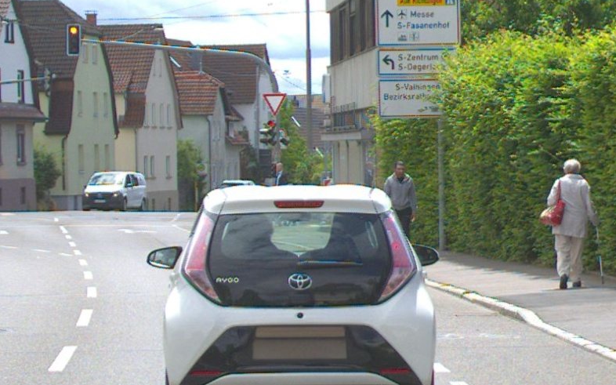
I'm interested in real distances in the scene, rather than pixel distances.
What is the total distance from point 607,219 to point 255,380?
17841 mm

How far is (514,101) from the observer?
4024 centimetres

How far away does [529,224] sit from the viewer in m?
41.3

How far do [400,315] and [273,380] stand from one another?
2.64 ft

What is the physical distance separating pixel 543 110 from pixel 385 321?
77.4 ft

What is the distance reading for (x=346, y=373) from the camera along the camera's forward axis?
15.0 meters

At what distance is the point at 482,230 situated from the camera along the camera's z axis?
152 ft

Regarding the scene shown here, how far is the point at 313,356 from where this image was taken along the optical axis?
15312 millimetres

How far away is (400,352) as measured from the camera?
1516cm

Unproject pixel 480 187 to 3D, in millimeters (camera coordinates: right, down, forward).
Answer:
(2890, -75, 44898)

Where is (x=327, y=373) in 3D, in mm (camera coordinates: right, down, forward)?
(114, 1011, 15095)

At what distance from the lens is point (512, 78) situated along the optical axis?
1617 inches

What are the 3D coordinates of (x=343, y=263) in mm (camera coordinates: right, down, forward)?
(207, 405, 15465)

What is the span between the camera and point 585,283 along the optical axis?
105ft

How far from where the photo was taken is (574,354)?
23.1 m
